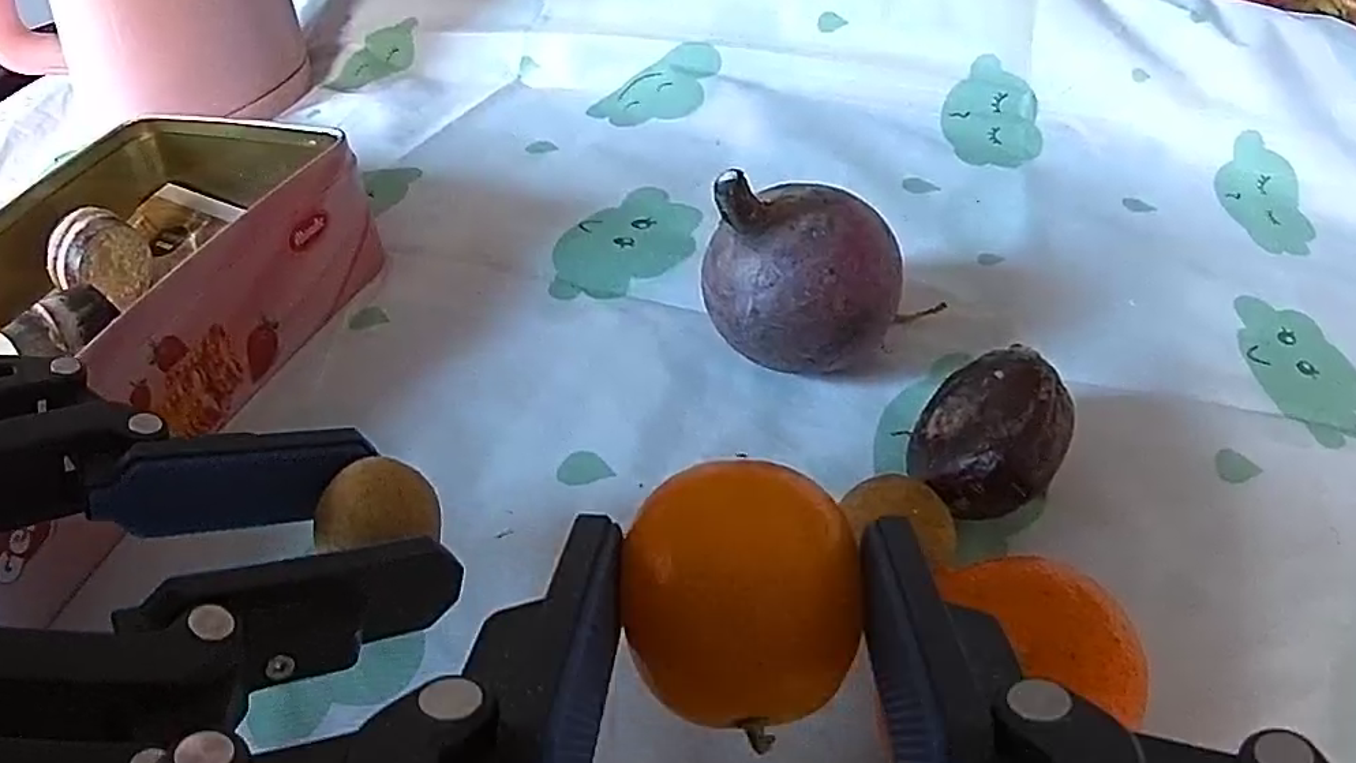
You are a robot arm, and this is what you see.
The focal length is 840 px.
Q: If the camera may only move in a straight line, which of the orange at pixel (737, 563) or the dark purple wrinkled fruit at pixel (797, 261) is the shorter trip to bump?
A: The orange.
Q: If the gripper traveled in a straight line from the camera to each object, which trip would be shorter, the dark purple wrinkled fruit at pixel (797, 261) or the orange at pixel (737, 563)?
A: The orange.
